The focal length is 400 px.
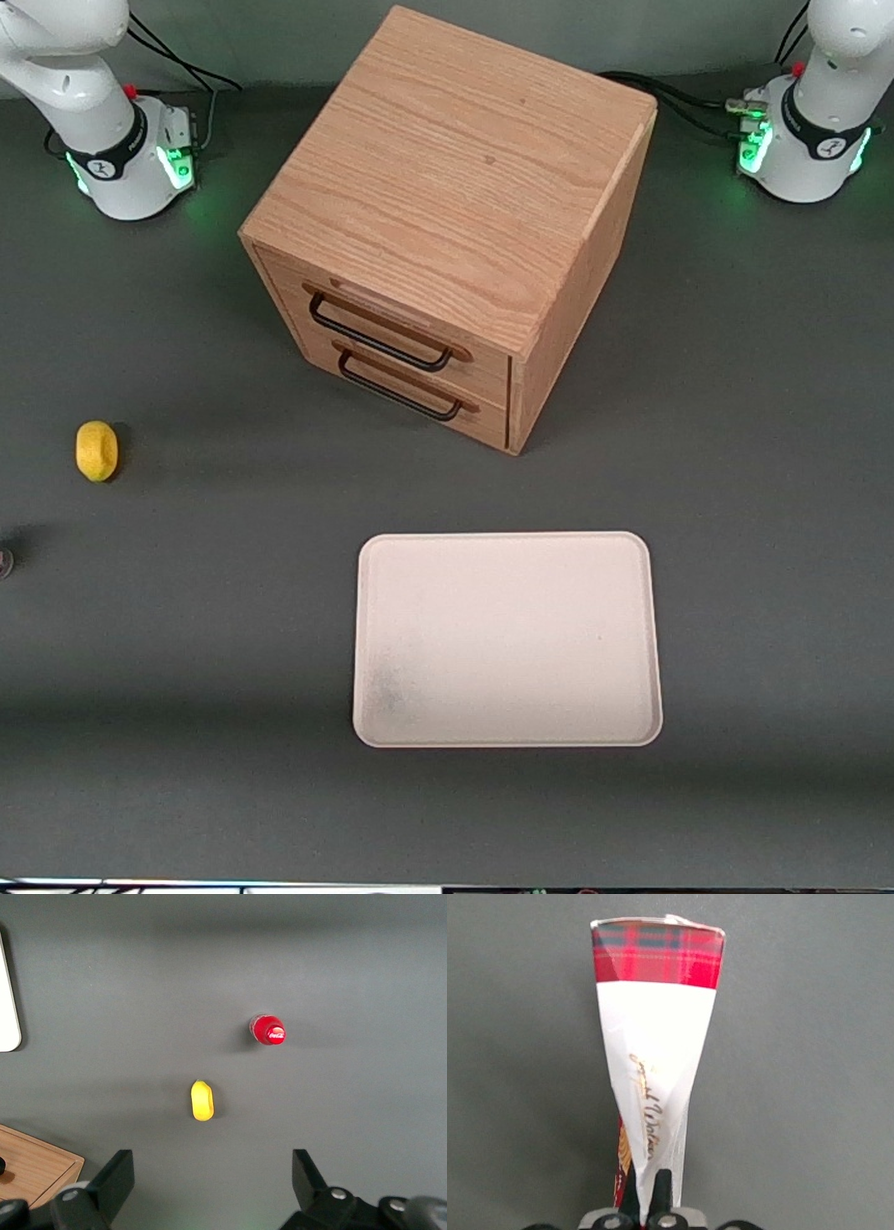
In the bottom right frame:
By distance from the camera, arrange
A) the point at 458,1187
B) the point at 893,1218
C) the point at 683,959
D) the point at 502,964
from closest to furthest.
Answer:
the point at 683,959 → the point at 502,964 → the point at 458,1187 → the point at 893,1218

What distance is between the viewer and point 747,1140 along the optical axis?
27.5 centimetres

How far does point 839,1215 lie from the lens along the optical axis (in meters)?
0.288

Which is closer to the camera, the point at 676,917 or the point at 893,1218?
the point at 676,917

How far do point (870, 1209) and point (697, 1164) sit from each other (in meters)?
0.133

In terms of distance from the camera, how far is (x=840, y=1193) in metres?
0.285

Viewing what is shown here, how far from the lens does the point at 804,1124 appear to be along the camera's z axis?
0.275 metres

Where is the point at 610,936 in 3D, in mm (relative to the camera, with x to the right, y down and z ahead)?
(-20, -43, 137)

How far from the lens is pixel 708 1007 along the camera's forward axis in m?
0.139

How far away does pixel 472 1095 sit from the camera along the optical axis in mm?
258

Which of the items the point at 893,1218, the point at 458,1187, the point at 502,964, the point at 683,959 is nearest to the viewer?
the point at 683,959

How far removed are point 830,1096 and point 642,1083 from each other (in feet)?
0.600

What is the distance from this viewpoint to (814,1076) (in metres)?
0.270

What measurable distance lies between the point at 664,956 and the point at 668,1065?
0.037 meters

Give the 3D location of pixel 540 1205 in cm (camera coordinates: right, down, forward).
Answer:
(-8.8, 9.7, 27.3)

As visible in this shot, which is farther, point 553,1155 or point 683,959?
point 553,1155

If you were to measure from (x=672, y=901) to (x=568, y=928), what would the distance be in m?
0.066

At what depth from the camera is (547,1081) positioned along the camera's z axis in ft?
0.852

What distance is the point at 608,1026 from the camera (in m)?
0.138

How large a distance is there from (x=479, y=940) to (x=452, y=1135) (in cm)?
12.5

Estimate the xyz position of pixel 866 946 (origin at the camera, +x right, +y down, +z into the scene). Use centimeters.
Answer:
(12.8, -7.5, 25.8)

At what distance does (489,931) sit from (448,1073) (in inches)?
3.64
